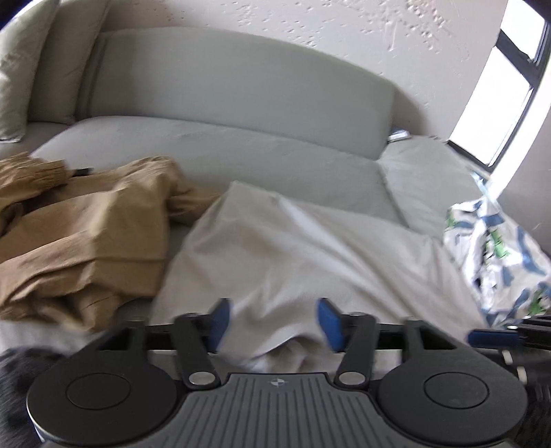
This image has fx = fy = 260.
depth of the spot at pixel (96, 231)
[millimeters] 162 mm
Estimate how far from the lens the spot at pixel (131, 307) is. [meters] 0.192 m
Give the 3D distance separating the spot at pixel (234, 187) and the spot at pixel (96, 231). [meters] 0.215 m
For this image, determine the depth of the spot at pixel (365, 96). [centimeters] 59.9 cm
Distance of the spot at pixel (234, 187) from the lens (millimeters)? 351 mm
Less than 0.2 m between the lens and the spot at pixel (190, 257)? No
